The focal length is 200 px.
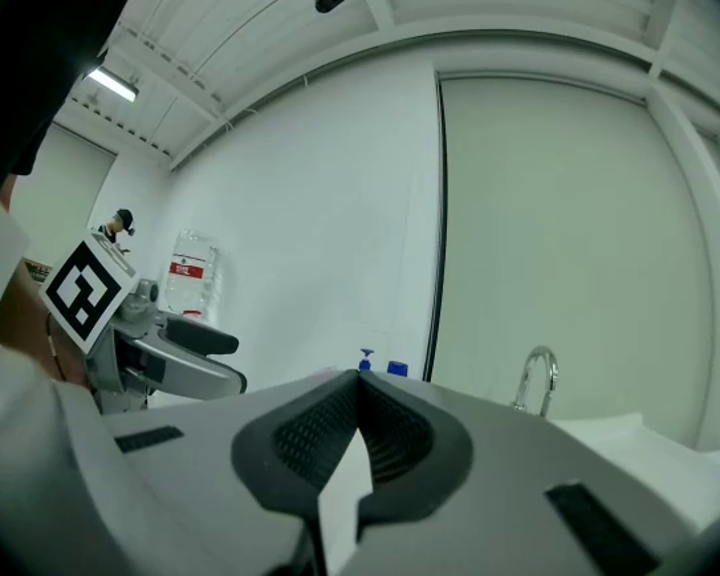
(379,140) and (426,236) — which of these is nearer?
(426,236)

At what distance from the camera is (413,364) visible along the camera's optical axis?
0.537m

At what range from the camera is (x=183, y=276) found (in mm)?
820

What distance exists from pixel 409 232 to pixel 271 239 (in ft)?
2.056

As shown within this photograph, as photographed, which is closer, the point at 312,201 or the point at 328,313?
the point at 328,313

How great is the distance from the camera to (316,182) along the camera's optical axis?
0.823 metres

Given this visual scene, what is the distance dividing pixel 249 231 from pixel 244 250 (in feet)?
0.343

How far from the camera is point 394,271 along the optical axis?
0.606 metres

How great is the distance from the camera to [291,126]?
1.050 meters

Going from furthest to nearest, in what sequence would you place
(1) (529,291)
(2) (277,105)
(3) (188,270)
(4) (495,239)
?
(2) (277,105) → (3) (188,270) → (4) (495,239) → (1) (529,291)

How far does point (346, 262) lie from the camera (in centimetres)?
67.8

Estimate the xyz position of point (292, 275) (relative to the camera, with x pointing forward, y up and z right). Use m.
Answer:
(0.770, 0.049, -0.269)

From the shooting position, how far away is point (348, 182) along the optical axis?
2.451ft

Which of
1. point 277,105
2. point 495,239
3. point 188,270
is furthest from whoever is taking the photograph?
point 277,105

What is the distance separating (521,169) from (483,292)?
0.570 meters

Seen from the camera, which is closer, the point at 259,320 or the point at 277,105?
the point at 259,320

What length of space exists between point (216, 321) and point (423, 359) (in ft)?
3.393

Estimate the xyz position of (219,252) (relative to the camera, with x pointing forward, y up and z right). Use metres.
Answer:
(1.023, 0.198, -0.824)

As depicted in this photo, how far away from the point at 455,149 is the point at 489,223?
1.343ft

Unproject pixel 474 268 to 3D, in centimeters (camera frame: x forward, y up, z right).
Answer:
(65.0, 6.5, 40.5)

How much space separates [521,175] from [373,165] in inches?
24.60

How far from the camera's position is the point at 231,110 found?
52.66 inches

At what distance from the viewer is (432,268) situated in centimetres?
57.2
